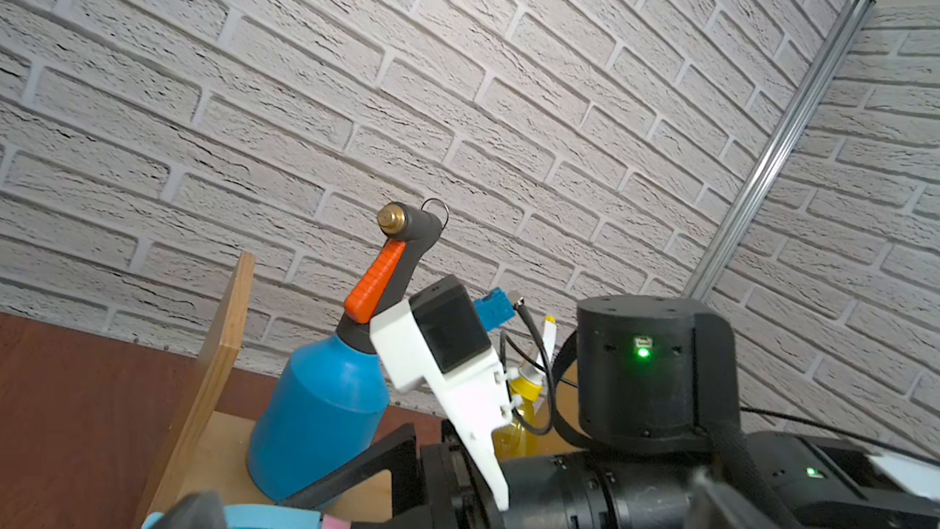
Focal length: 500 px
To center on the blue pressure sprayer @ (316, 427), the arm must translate left.
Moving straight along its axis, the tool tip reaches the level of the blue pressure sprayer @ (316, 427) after 21 cm.
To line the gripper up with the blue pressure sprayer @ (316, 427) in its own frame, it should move 11 cm left and 21 cm down.
